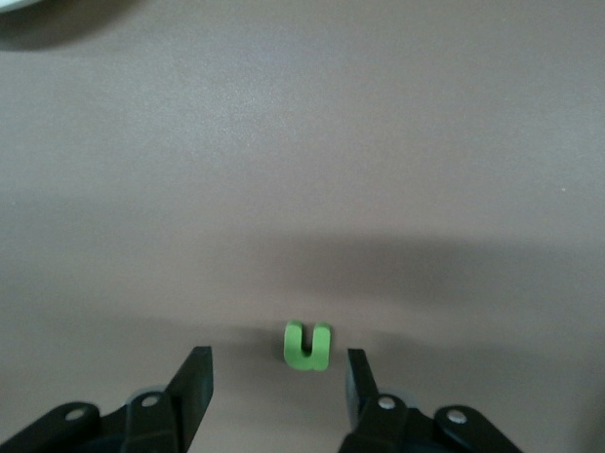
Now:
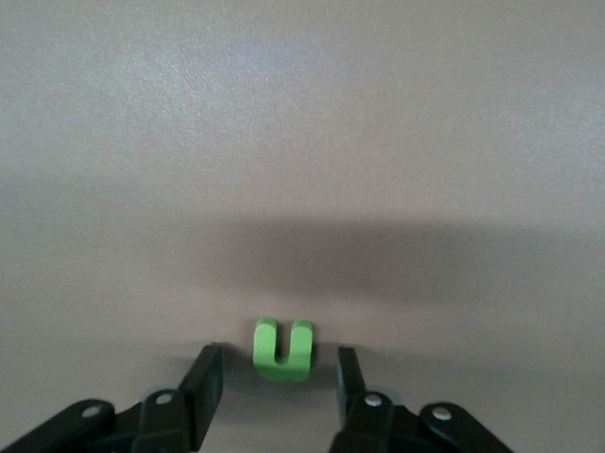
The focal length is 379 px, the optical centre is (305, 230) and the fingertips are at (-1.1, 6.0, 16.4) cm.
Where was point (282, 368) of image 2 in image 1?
[306, 359]
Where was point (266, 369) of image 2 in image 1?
[293, 360]
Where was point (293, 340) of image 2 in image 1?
[315, 337]
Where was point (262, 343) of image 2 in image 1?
[290, 338]
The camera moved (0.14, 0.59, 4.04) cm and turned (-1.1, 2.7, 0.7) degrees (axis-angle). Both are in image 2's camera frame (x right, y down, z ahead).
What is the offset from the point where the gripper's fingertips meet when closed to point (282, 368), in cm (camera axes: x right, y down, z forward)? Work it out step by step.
Same point in image 1: (306, 359)
Lens distortion: small
With the camera's turn undone = (306, 359) rotated by (1.1, -2.7, -0.7) degrees = (290, 351)
Parallax in y = 351 − 368 = -17 px
Pixels from centre = 351 − 230 = 121 px
Depth = (focal length × move down − pixels from centre × move ahead) ÷ parallax = (379 × 0.59 − 121 × 4.04) ÷ (-17) = (223.61 − 488.84) ÷ (-17) = -265.23 ÷ (-17) = 15.6 cm
Right of the camera = (x − centre x) × depth ÷ focal length = (282 − 305) × 15.6 ÷ 379 = -0.9 cm
Down from the camera = (y − centre y) × depth ÷ focal length = (368 − 230) × 15.6 ÷ 379 = 5.7 cm
Offset = (right, down, depth) − fingertips = (-0.9, 5.7, 15.6) − (-1.1, 6.0, 16.4) = (0.2, -0.3, -0.8) cm
Between the fingers? yes
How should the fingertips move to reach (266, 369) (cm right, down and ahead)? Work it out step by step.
Same point in image 1: (293, 360)
Lens distortion: small
With the camera's turn undone = (293, 360) rotated by (1.1, -2.7, -0.7) degrees = (277, 352)
Parallax in y = 352 − 369 = -17 px
Pixels from centre = 352 − 230 = 122 px
Depth = (focal length × move down − pixels from centre × move ahead) ÷ parallax = (379 × 0.59 − 122 × 4.04) ÷ (-17) = (223.61 − 492.88) ÷ (-17) = -269.27 ÷ (-17) = 15.8 cm
Right of the camera = (x − centre x) × depth ÷ focal length = (266 − 305) × 15.8 ÷ 379 = -1.6 cm
Down from the camera = (y − centre y) × depth ÷ focal length = (369 − 230) × 15.8 ÷ 379 = 5.8 cm
Offset = (right, down, depth) − fingertips = (-1.6, 5.8, 15.8) − (-1.1, 6.0, 16.4) = (-0.5, -0.2, -0.6) cm
Between the fingers? yes
